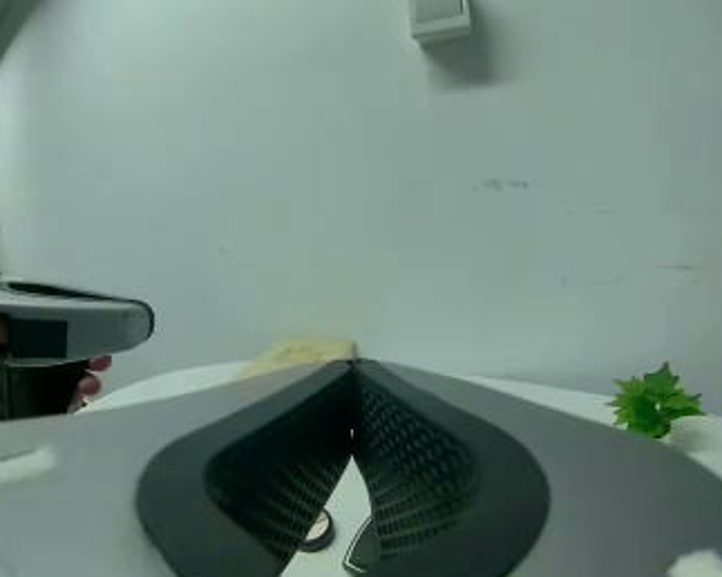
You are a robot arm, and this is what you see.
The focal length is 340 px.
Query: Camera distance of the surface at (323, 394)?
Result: ~10 centimeters
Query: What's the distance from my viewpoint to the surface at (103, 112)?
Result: ~76 centimeters
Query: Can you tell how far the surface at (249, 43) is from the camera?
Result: ~51 centimeters
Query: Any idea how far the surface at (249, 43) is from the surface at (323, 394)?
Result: ~67 centimeters
